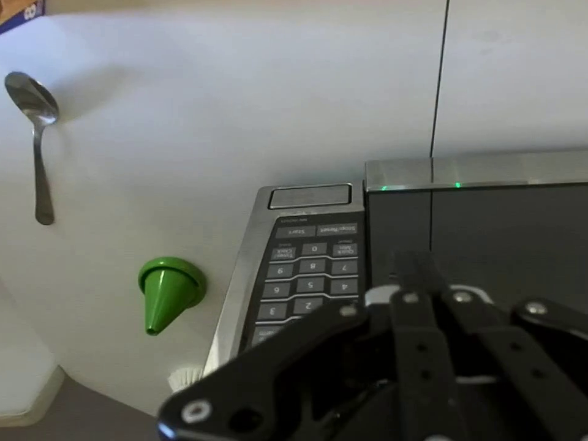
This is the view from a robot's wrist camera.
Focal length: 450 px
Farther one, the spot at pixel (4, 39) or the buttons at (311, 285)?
spot at pixel (4, 39)

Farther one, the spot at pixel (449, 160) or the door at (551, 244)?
spot at pixel (449, 160)

